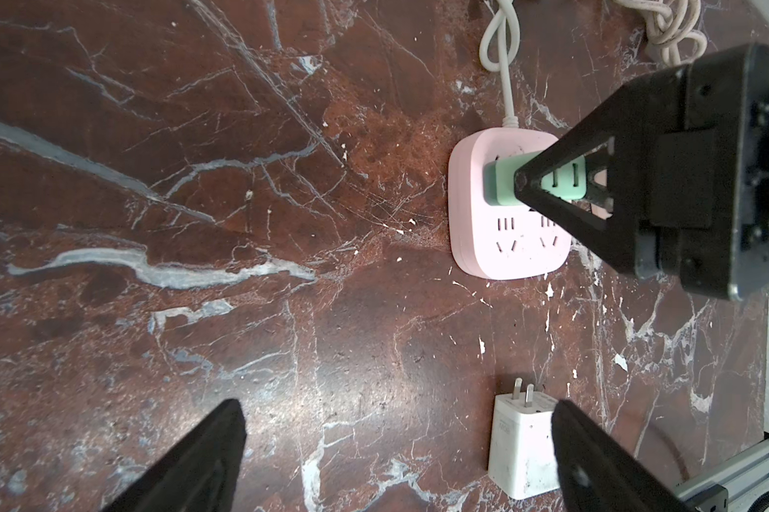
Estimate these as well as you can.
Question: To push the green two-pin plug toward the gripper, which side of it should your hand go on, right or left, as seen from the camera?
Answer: right

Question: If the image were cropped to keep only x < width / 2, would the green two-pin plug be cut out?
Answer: yes

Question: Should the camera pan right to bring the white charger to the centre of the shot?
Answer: yes

